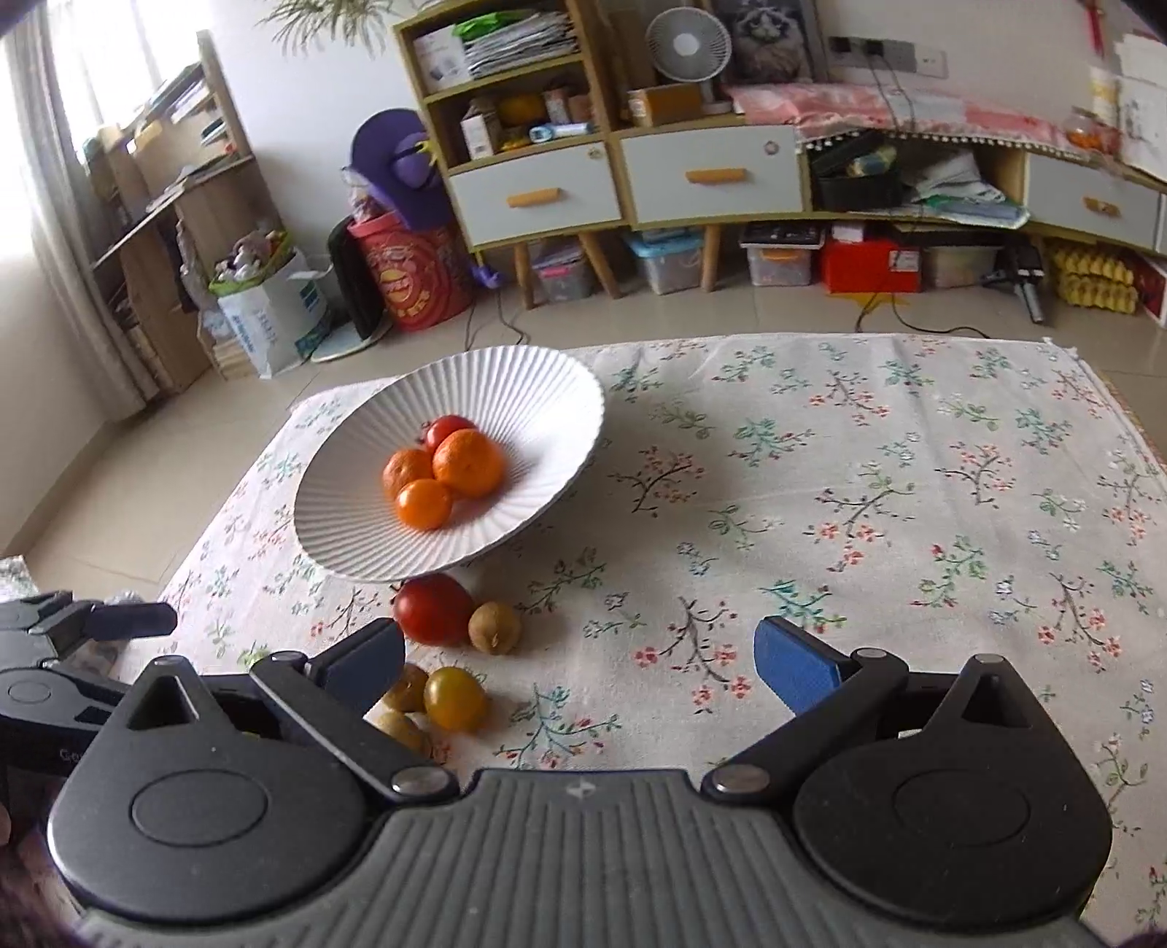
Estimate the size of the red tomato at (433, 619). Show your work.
Physical span ≈ 3.6 cm
Opposite edges: (432, 574), (435, 646)
Span in pixels = √((435 - 432)² + (646 - 574)²) = 72 px
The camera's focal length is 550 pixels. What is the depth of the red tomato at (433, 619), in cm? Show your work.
Depth = focal length · physical span / span in pixels = 550 · 3.6 / 72 = 27.5 cm
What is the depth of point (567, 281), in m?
1.248
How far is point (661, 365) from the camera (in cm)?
39.1
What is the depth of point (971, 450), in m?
0.267
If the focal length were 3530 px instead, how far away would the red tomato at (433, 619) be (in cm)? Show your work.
Depth = focal length · physical span / span in pixels = 3530 · 3.6 / 72 = 176.5 cm
